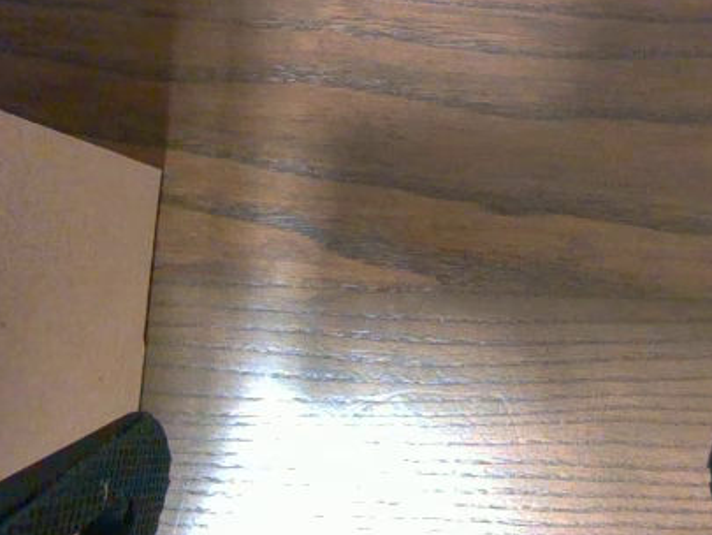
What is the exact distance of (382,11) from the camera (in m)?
0.152

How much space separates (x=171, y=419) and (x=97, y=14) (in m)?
0.111

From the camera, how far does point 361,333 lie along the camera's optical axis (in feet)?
0.502

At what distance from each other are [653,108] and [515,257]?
0.055 meters

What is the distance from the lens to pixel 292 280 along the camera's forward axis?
0.155 m

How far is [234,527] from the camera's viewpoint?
157 millimetres

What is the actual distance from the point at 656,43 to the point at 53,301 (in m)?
0.156

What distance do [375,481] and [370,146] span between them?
0.290ft

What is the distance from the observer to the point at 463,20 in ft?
0.489

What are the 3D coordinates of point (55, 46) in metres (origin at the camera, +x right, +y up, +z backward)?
(-0.080, 0.060, -0.163)

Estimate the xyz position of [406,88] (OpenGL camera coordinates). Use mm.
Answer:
(14, 48, -151)

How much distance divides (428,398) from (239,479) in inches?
2.12

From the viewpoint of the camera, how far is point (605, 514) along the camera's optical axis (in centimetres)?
14.5

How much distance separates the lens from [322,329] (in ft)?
0.506

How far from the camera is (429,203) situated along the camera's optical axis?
0.151 metres

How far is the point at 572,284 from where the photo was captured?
146 millimetres

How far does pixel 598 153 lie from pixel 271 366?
0.104 metres

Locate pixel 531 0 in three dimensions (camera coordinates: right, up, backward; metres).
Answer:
(0.048, 0.072, -0.147)
